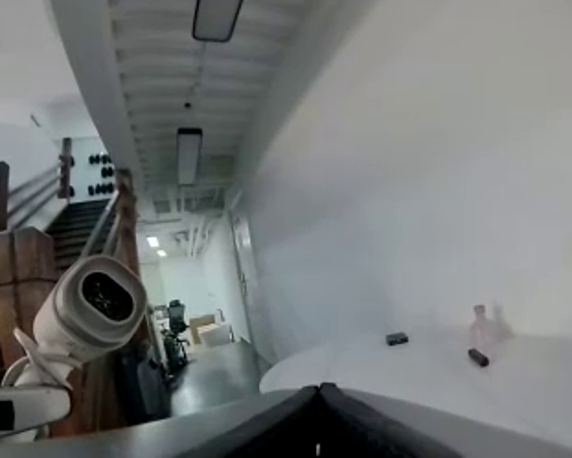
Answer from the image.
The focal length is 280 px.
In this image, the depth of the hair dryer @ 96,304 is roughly 0.19 m.
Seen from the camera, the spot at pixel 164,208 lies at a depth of 4.12 m.
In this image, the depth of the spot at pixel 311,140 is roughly 1.54 m.
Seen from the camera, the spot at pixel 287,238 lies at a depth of 2.01 m.
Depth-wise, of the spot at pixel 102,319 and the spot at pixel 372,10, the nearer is the spot at pixel 102,319.
